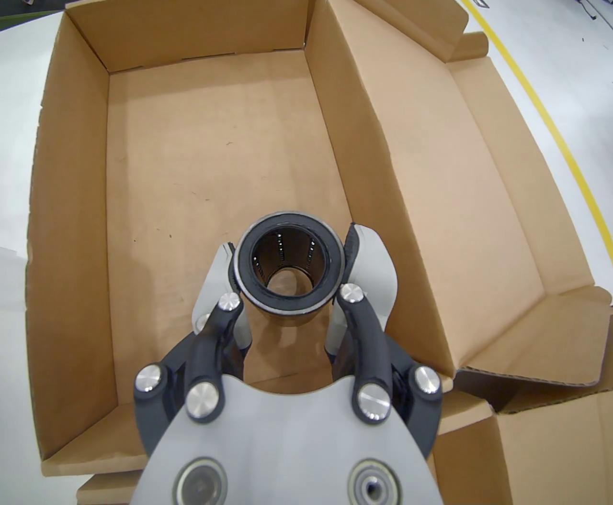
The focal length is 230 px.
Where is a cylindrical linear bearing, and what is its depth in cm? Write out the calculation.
Pixel: (287, 301)
Edge pixels: (264, 311), (314, 217)
Span in pixels = √((314 - 264)² + (311 - 217)²) = 106 px
True span ≈ 5.1 cm
Depth = focal length · true span / span in pixels = 230 · 5.1 / 106 = 11.1 cm
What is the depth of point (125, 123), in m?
0.204
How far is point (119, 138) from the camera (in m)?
0.200
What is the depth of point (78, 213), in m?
0.156
